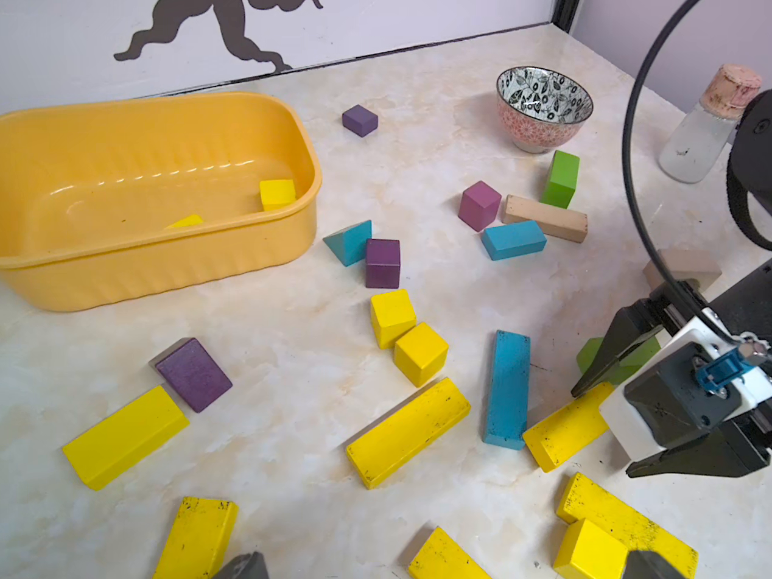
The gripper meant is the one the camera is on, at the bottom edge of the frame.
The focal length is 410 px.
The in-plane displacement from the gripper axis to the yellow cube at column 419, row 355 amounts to 1.7 centimetres to the left and 5.4 centimetres down.
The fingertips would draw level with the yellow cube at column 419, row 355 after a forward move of 20.5 centimetres.
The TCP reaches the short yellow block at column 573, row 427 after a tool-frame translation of 9.5 centimetres to the right, 9.4 centimetres down and 17.7 centimetres forward.
